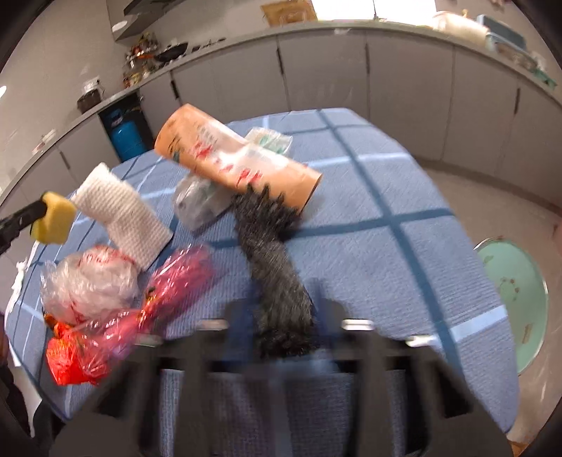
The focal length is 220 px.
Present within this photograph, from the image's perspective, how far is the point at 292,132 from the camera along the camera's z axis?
320 millimetres

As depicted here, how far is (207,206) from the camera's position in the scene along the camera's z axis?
0.190 meters

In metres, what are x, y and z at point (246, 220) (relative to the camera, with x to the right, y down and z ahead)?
(-0.025, -0.007, 0.154)

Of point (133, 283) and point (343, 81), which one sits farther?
point (343, 81)

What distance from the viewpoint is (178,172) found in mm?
291

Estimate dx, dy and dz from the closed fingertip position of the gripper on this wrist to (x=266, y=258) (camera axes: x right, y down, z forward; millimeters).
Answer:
(-11, -20, 4)

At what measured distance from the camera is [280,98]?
102.9cm

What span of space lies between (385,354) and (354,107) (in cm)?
112.7

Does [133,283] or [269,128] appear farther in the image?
[269,128]

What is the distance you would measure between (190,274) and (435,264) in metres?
0.176

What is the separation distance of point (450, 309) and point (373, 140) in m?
0.241

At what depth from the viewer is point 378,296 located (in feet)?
0.412

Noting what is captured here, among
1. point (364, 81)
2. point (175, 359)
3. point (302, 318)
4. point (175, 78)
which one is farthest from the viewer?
point (175, 78)

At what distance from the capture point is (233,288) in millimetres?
151

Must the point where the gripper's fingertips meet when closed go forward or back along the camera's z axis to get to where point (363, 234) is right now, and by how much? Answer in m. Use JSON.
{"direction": "forward", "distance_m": 0.035}

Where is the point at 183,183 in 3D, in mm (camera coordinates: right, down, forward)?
(-92, -45, 186)

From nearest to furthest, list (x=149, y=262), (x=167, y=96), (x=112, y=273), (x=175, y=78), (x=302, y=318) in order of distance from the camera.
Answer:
(x=302, y=318), (x=112, y=273), (x=149, y=262), (x=175, y=78), (x=167, y=96)

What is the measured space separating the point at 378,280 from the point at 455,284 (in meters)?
0.062

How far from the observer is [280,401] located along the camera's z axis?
91 millimetres

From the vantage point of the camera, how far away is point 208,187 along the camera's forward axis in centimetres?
17.9

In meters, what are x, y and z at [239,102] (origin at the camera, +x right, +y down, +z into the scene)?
(-0.253, -0.770, 1.122)

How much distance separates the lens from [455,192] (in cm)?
83.4

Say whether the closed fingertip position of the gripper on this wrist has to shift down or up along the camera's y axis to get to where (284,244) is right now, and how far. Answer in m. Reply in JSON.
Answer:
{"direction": "up", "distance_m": 0.026}

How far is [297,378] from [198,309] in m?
0.084

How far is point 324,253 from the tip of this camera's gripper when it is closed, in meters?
0.047

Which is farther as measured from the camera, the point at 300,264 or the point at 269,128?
the point at 269,128

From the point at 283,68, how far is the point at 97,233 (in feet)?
3.576
